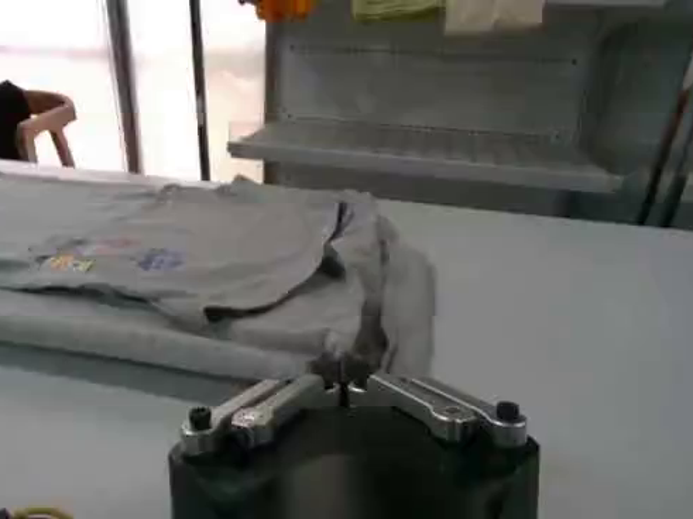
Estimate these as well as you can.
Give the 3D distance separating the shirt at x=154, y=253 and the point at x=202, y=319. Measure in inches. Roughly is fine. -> 5 in
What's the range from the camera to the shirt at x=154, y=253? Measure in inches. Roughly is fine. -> 15 in
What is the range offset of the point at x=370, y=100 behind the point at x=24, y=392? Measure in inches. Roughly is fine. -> 46 in
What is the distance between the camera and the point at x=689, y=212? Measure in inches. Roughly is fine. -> 43 in
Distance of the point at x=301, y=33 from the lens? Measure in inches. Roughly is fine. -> 54 in
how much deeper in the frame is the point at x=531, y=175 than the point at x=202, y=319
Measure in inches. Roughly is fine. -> 30 in
